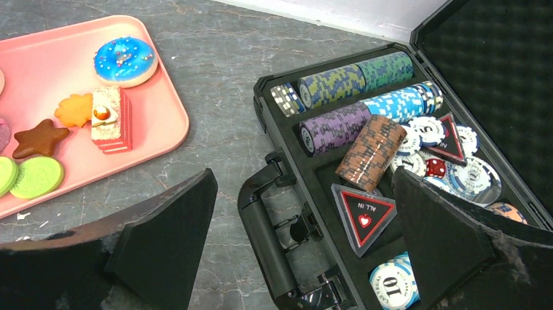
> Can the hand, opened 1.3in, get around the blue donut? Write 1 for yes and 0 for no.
0
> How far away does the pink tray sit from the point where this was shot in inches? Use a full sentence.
In camera coordinates, the pink tray has a depth of 14.9in.
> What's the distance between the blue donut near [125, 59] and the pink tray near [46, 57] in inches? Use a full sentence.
The blue donut near [125, 59] and the pink tray near [46, 57] are 4.3in apart.
